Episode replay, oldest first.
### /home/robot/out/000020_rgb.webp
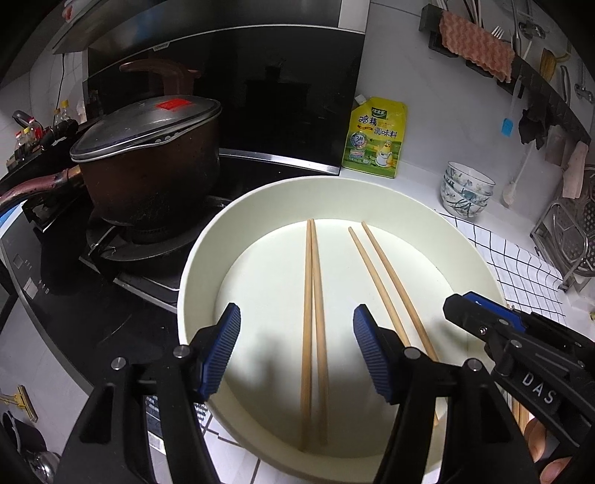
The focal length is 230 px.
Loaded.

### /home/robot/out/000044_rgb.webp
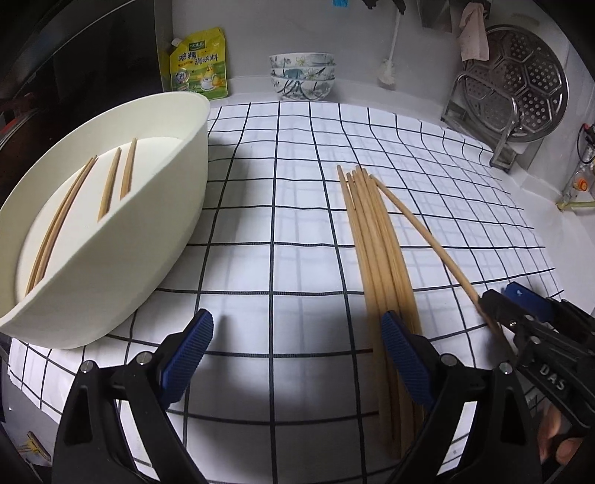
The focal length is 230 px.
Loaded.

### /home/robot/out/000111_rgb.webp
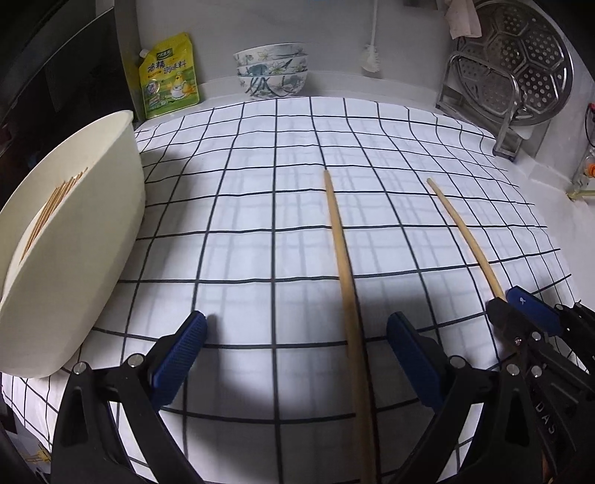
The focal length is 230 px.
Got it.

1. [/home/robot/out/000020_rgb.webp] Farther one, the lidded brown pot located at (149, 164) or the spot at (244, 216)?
the spot at (244, 216)
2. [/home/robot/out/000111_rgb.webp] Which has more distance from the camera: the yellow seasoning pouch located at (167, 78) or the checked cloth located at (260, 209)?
the yellow seasoning pouch
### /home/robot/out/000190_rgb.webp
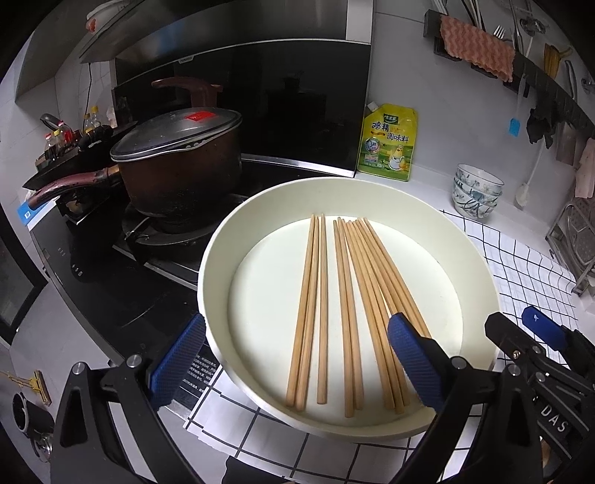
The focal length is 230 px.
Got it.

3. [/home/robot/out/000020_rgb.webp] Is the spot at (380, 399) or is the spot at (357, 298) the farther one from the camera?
the spot at (357, 298)
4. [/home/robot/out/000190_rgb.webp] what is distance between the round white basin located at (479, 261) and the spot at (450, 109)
0.392 m
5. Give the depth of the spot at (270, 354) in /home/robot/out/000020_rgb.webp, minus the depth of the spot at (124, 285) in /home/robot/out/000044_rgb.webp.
0.074 m
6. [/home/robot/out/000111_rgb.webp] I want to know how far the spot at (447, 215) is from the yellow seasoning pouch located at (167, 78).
0.525 m
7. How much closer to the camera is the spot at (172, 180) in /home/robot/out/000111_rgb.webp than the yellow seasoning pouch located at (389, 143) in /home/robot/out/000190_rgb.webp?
0.255 m
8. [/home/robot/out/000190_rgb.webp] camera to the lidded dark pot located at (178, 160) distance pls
0.208 m
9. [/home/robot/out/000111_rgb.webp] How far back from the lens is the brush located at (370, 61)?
0.328 m
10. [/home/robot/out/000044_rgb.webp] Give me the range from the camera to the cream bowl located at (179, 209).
0.117 m
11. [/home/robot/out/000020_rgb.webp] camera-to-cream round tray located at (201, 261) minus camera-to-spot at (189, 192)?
-0.054 m
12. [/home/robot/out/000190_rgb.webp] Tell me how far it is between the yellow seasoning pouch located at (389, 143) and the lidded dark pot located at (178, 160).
0.441 m
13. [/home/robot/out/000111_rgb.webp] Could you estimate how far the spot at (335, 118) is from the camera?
0.266 m
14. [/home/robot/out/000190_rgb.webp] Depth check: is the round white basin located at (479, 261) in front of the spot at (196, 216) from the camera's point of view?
yes
